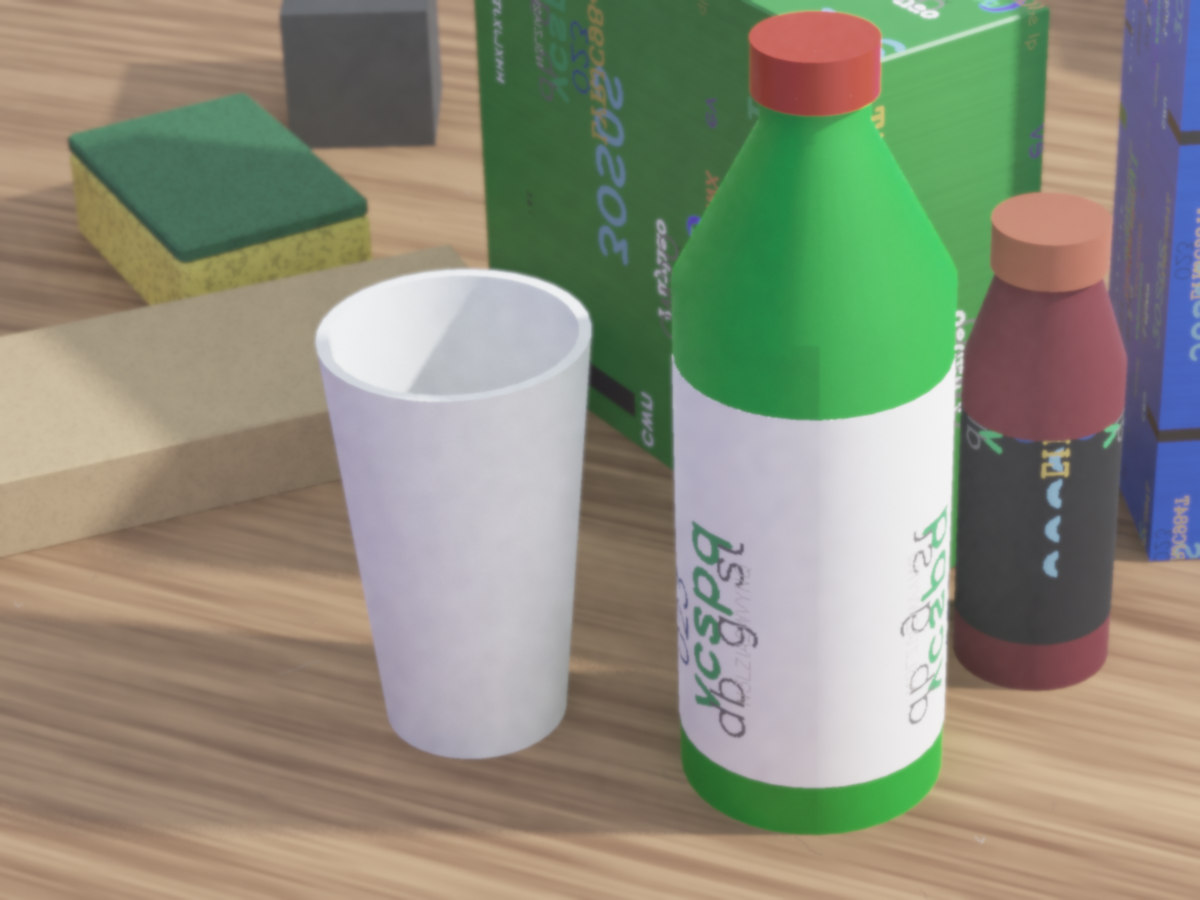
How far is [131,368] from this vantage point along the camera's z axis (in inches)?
36.77

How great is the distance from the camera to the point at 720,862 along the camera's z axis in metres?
0.759

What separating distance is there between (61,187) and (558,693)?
1.271 ft

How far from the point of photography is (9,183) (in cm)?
111.0

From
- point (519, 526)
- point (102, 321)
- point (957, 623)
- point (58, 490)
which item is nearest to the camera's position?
point (519, 526)

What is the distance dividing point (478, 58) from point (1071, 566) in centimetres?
26.3

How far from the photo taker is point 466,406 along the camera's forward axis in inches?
28.90

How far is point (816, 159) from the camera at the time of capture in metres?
0.693

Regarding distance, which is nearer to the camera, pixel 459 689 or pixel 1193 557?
pixel 459 689

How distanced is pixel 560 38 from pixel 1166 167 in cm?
18.6

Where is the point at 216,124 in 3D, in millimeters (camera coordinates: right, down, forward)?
(-133, -113, 1059)

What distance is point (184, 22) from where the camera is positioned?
1236mm

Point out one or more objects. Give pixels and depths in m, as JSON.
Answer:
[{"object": "sponge", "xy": [212, 201], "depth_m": 1.006}, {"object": "bottle", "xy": [1040, 451], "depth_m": 0.780}]

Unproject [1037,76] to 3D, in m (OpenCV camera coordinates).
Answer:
(0.116, -0.099, 0.807)

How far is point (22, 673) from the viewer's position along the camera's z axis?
0.840 m

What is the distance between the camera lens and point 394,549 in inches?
30.13

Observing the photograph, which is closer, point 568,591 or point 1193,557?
point 568,591

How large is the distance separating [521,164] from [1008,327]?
8.61 inches
